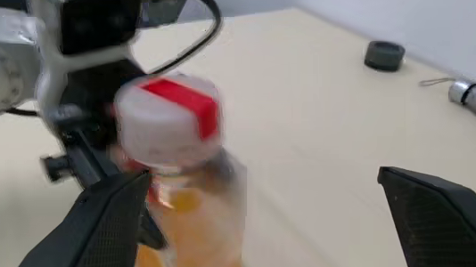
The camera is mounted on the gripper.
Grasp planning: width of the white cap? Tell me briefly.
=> The white cap is roughly 3.8 centimeters across.
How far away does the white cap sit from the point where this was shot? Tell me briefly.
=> The distance between the lens and the white cap is 12.4 centimeters.
